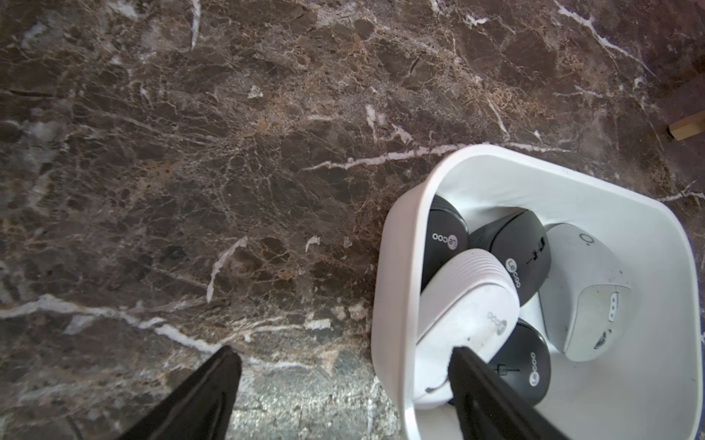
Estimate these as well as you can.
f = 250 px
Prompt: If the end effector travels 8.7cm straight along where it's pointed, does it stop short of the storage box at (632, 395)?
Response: no

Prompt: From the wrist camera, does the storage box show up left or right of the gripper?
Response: right

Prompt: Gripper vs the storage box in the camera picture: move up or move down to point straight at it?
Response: down

